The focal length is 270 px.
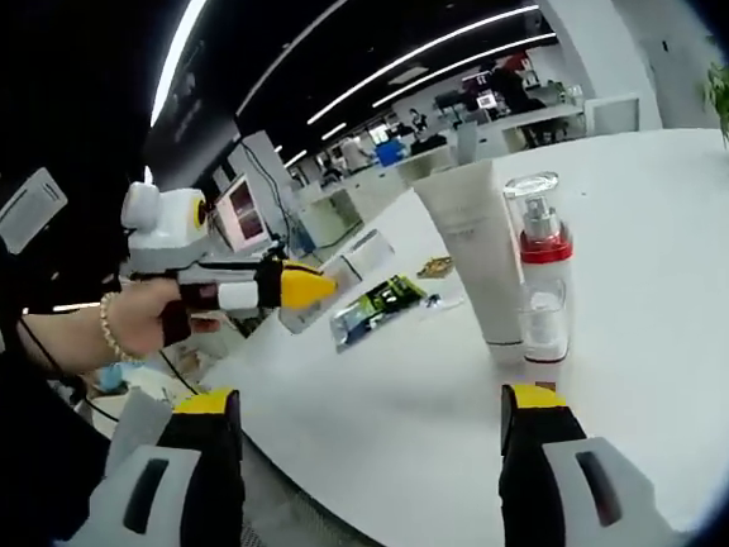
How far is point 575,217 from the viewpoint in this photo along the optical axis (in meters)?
0.350

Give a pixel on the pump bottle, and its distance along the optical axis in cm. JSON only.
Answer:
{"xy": [539, 241], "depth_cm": 14.3}

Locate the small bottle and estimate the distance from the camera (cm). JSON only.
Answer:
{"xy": [547, 318], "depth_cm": 11.5}

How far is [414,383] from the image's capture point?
0.893 ft

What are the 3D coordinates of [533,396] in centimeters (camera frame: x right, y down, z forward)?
(6.9, 5.1, 8.6)

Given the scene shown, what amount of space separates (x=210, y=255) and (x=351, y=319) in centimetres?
26.9

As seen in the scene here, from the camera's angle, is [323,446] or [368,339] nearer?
[323,446]

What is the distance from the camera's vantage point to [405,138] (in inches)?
109.36

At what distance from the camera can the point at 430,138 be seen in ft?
7.847

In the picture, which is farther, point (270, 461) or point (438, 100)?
point (438, 100)

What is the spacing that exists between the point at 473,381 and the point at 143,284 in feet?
1.033

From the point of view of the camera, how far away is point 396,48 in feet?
10.740

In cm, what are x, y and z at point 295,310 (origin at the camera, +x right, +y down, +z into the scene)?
(-6.1, 3.3, 23.2)

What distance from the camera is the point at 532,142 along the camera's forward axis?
2.331 metres

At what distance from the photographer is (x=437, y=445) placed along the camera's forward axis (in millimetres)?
193

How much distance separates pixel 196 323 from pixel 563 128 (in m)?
3.422

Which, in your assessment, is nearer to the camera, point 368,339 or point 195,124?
point 368,339

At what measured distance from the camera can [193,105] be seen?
1.795ft

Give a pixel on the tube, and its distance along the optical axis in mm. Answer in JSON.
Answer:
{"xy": [476, 253], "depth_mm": 181}

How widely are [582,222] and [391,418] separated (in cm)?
41.3
